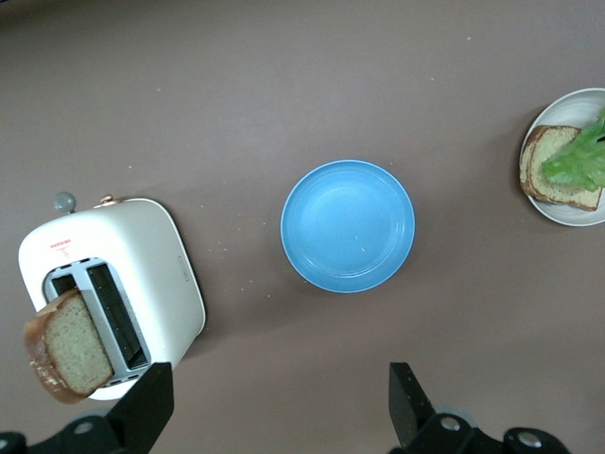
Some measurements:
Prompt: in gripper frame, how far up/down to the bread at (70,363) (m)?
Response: down: 0.091

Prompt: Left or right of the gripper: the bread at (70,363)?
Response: left

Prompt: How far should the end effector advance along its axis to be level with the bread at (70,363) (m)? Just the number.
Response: 0.198

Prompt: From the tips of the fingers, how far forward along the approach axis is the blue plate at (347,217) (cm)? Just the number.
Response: 39.9

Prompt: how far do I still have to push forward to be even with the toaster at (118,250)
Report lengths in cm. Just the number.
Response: 23.9

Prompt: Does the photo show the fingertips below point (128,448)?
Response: no

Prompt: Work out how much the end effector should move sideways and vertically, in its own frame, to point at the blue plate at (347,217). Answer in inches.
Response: right: 2.9 / up: 1.9

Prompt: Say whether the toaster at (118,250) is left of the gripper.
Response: yes

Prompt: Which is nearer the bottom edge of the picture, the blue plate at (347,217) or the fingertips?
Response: the fingertips

